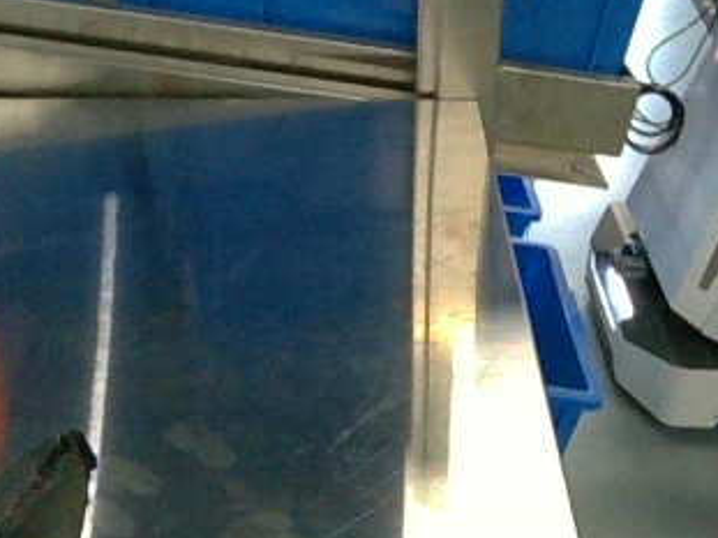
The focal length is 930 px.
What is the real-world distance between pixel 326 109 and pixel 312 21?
4.46 inches

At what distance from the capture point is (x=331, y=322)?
488mm

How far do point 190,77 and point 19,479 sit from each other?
2.300ft

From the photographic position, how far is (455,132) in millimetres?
698

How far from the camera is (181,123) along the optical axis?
0.71 metres

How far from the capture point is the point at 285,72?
78.7 centimetres

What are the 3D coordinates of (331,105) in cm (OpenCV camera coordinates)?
(-2.3, -13.3, 74.8)

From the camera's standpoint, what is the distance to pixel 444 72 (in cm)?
74.0

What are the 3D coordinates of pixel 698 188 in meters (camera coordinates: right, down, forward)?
(0.562, -0.135, 1.534)

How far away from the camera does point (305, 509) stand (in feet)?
1.23

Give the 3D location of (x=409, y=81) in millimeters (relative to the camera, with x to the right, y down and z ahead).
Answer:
(42, -158, 781)

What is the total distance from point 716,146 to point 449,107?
2.986 ft

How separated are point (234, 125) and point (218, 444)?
1.167 feet

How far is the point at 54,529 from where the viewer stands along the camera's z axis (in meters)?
0.10

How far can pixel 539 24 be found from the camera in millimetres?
800

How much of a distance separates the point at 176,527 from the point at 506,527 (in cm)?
13.0

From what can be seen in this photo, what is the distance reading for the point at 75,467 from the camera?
10.4 cm

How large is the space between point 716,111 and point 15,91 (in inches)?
45.20
